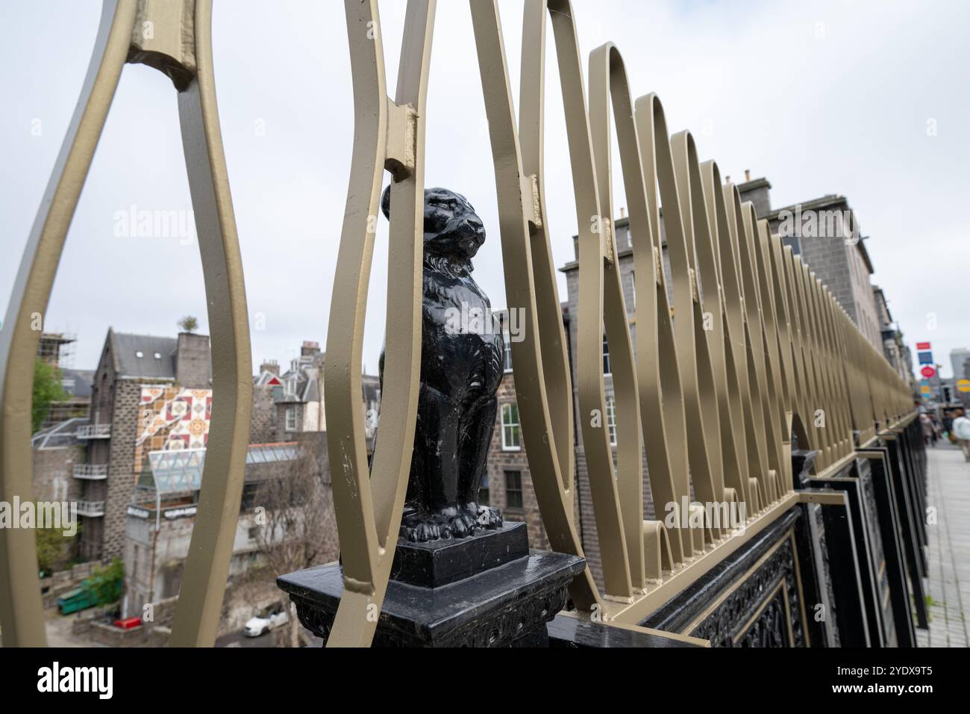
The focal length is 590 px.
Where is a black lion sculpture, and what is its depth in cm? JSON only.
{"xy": [450, 379], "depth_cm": 69.2}
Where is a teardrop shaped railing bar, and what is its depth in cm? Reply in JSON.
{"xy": [612, 287], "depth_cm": 83.5}
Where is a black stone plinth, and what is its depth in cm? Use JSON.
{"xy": [454, 603], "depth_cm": 63.9}
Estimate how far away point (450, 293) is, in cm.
70.3
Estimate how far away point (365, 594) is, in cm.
62.9
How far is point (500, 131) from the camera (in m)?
0.746
